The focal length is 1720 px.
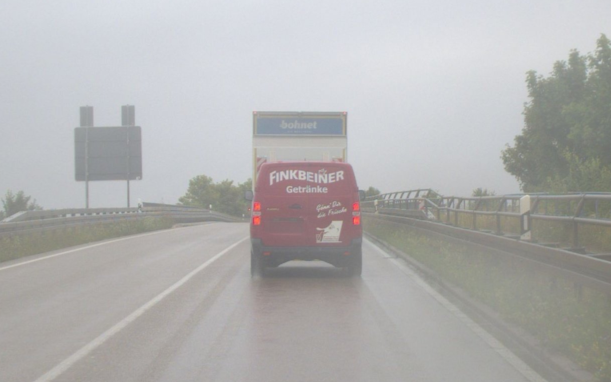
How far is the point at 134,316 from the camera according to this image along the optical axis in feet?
63.9

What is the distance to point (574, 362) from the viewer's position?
1368 cm

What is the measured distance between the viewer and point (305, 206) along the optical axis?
27294 mm

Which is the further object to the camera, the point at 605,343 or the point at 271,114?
the point at 271,114

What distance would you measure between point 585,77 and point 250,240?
3669 cm

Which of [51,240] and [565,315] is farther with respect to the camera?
[51,240]

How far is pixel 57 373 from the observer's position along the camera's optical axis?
13.3 meters

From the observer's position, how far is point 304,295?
2735cm

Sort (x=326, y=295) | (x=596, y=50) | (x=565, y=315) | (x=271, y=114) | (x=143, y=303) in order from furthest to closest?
(x=596, y=50) > (x=271, y=114) > (x=326, y=295) > (x=143, y=303) > (x=565, y=315)

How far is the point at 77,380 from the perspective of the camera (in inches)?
512

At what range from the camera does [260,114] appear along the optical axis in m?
45.4

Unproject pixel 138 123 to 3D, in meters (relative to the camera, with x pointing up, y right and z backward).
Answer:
(3.02, -7.48, -76.96)

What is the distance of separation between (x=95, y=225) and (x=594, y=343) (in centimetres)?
3753

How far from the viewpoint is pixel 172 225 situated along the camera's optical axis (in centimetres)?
6823

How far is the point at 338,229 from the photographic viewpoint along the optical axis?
27307 millimetres

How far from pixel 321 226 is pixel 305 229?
0.89 feet

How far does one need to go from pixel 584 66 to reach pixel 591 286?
44.2 m

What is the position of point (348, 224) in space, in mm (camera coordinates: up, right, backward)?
(-520, 683, -27336)

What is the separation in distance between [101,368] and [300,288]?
10942mm

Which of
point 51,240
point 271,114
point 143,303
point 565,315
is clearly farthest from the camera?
point 271,114

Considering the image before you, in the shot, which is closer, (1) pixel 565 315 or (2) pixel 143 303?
(1) pixel 565 315

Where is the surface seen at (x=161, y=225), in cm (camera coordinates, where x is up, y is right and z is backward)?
(-128, -541, -6437)

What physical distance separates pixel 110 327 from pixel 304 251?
9168 mm
